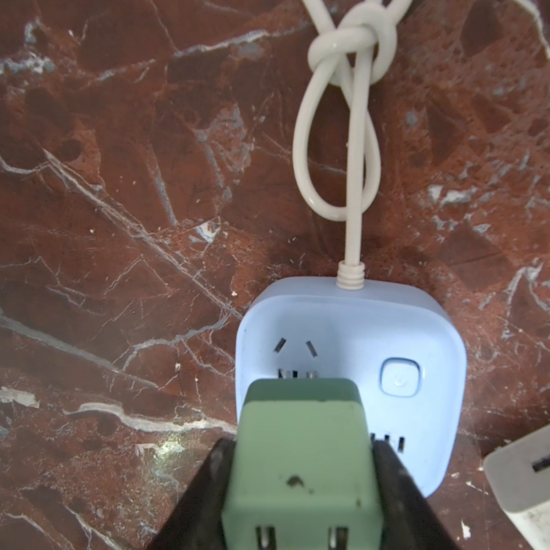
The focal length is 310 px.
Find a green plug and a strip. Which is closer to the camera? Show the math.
Green plug: at (300, 456), depth ≈ 8.4 cm
Strip: at (370, 329), depth ≈ 12.5 cm
Compare the depths: 8.4 < 12.5
Answer: green plug
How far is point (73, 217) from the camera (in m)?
0.17
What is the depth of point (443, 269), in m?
0.14
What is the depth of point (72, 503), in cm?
23.5
